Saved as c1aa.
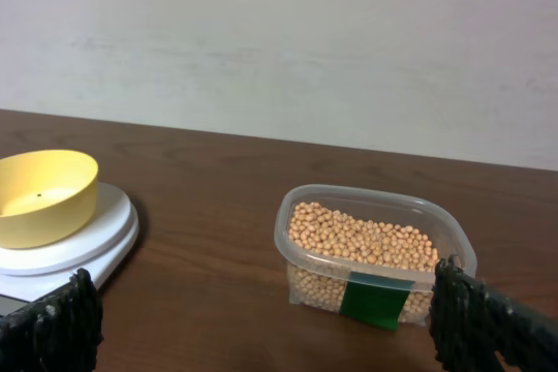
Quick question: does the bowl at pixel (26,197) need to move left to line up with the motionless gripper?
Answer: No.
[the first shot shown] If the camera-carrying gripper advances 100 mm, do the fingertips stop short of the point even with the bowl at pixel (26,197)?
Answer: Yes.
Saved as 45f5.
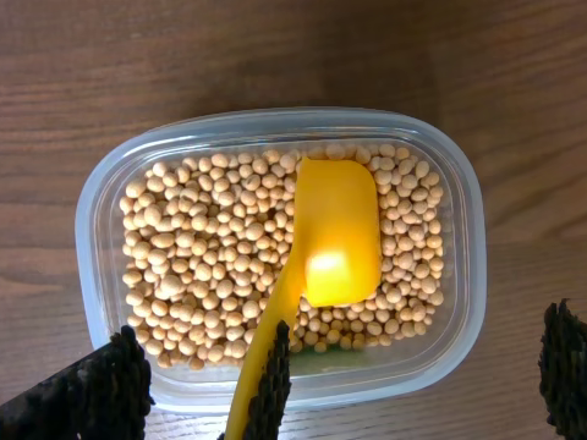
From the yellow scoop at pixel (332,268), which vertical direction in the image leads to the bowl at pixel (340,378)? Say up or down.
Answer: Down.
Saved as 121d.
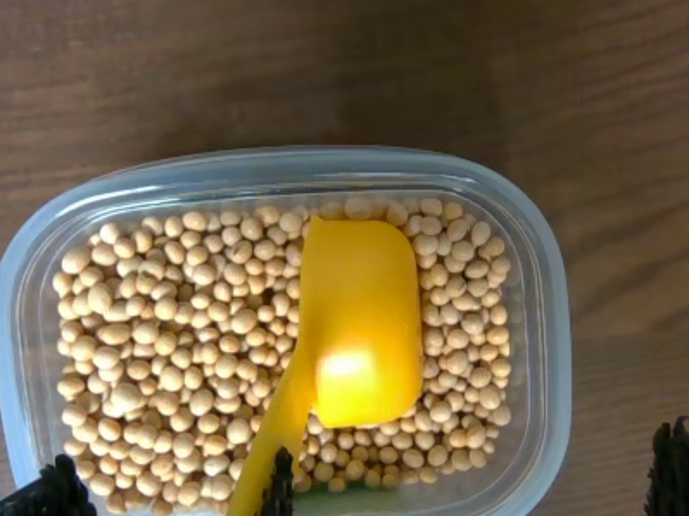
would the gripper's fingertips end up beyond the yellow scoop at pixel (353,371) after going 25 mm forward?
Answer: No.
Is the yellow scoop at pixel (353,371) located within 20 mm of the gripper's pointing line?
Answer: Yes.
